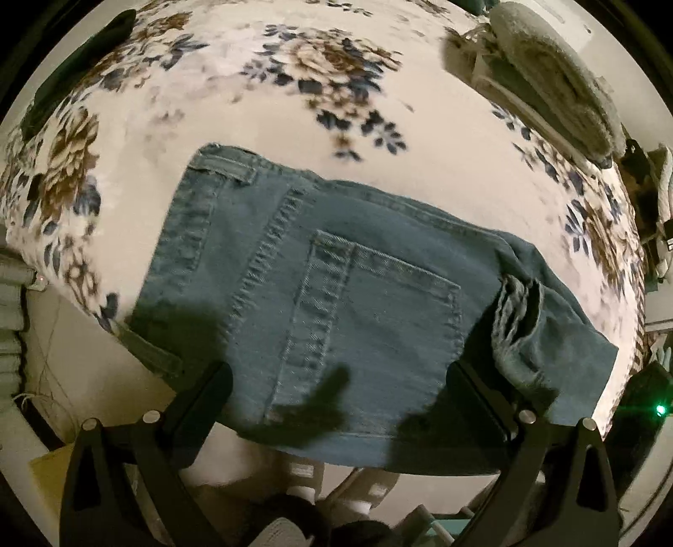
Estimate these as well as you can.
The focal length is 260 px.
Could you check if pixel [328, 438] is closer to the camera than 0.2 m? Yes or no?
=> yes
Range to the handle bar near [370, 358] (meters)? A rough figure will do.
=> I can't spot any handle bar.
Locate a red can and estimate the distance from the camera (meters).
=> I can't tell, because I don't see any red can.
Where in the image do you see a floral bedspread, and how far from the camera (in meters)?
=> [261, 110], 0.18 m
